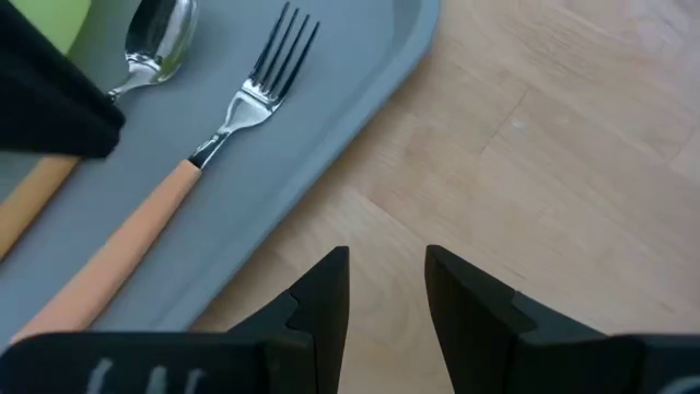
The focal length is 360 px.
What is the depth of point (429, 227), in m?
0.161
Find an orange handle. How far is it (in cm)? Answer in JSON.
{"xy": [81, 300], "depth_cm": 16.0}
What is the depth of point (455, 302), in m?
0.081
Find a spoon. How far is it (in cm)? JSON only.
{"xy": [161, 27], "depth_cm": 18.1}
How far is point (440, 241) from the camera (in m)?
0.159
